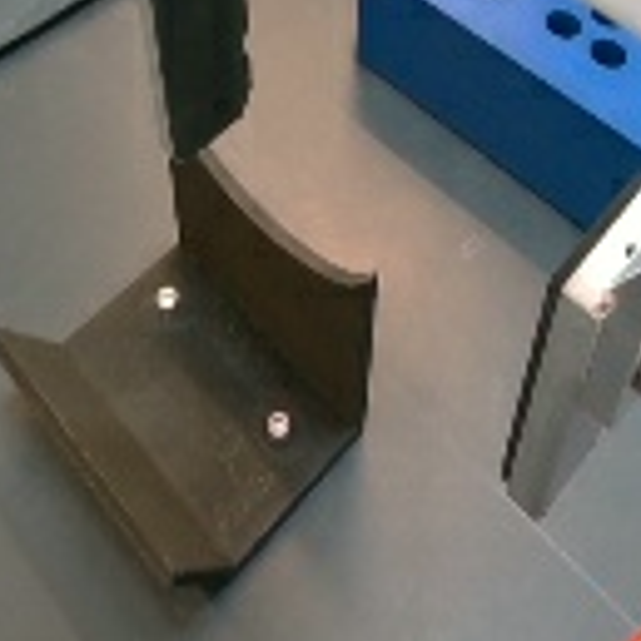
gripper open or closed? It looks open, with a wide gap between the dark part on the left and the grey part on the right.
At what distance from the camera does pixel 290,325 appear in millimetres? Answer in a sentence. The camera is 336 millimeters from pixel 290,325.
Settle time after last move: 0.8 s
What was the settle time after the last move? 0.8 s
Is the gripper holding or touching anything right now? No, nothing appears to be held between the jaws.
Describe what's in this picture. A dark angled bracket-like part with a curved upper edge and two shiny screws sits over a grey surface, with a blue block with round holes at the top right and a grey and white part at the right edge.
